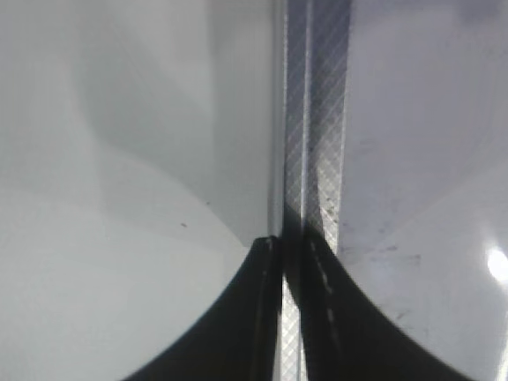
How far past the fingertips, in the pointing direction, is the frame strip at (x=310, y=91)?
Looks like 1.0 cm.
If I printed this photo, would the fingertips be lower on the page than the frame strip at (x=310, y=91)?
Yes.
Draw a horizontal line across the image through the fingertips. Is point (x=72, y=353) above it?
No.
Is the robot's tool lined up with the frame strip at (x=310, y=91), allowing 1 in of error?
no
